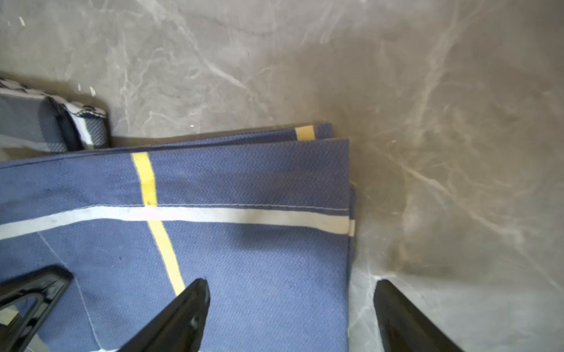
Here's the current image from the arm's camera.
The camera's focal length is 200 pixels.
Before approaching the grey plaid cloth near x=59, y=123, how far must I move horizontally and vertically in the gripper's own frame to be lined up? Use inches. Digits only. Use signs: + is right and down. -5.1, -2.5
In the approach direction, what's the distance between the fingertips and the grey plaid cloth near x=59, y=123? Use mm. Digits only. 49
